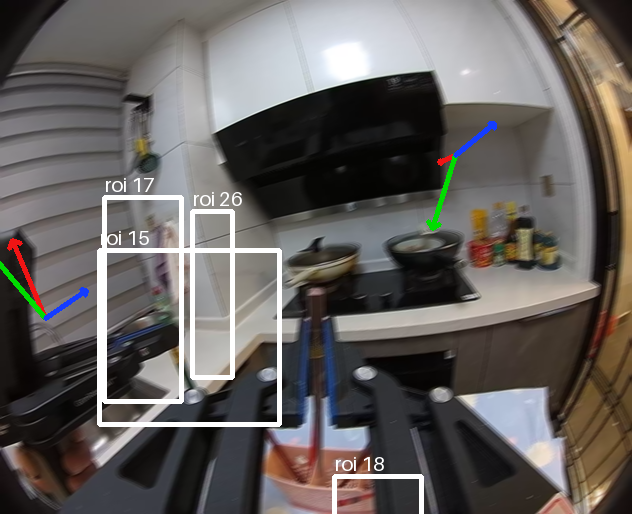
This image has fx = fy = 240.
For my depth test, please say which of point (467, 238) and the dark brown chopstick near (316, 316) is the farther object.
Point (467, 238).
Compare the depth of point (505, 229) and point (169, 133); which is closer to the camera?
Point (169, 133).
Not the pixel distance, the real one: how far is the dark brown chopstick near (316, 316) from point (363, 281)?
103 centimetres.
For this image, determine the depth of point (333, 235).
128 centimetres.
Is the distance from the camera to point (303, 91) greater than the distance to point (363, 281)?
Nope.
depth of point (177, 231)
84 centimetres.
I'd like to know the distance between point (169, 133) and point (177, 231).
41 centimetres.
